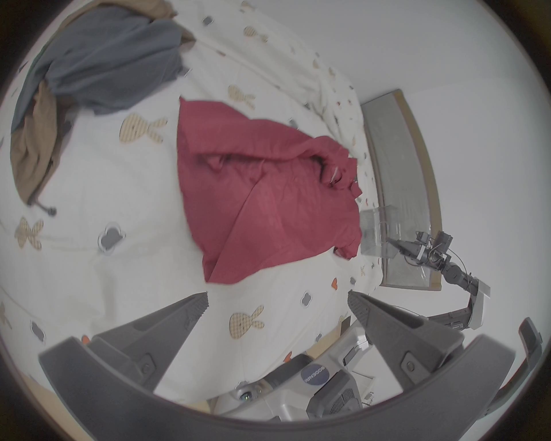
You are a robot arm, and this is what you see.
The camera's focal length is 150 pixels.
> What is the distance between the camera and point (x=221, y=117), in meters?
0.198 meters
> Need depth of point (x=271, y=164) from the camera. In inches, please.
12.4 inches
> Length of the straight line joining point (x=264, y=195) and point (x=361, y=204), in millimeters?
562 millimeters
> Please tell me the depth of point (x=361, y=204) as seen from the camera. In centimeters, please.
65.1 centimeters
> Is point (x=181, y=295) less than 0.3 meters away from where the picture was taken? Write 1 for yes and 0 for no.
1
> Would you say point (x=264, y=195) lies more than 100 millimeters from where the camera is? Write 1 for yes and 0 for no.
1
